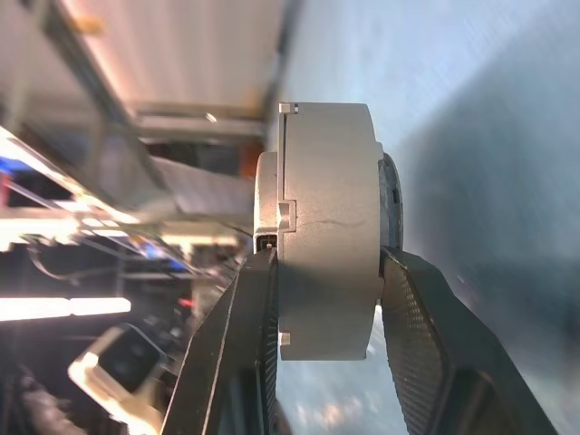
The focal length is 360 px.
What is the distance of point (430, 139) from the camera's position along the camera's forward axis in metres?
0.16

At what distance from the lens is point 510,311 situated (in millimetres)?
108

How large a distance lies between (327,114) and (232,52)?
823 millimetres

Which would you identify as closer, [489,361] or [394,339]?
[489,361]

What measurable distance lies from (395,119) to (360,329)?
0.429 feet

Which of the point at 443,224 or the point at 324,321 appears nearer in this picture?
the point at 324,321

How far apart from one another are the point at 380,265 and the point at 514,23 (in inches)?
3.39

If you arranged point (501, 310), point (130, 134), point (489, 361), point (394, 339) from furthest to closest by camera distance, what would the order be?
point (130, 134) → point (501, 310) → point (394, 339) → point (489, 361)

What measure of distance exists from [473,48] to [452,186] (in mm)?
50

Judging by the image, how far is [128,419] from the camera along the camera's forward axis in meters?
0.24

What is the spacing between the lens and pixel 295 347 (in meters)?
0.10

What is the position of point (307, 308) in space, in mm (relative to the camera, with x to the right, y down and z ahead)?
(6, 24, 93)

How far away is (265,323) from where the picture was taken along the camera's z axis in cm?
6.9

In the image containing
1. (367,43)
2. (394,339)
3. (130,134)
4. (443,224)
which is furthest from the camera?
(130,134)

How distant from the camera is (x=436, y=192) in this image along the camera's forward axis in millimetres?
153

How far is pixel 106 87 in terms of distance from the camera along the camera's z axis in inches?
29.23

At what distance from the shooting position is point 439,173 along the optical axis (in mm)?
150

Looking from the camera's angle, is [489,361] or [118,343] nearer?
[489,361]

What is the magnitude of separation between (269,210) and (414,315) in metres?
0.05

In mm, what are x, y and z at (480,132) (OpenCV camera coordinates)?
(69, -30, 126)

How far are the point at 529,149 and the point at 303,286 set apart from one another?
0.258 ft

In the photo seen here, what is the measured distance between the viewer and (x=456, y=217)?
13.8 cm

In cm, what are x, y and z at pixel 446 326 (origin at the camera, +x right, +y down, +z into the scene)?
(2.9, 2.0, 6.4)
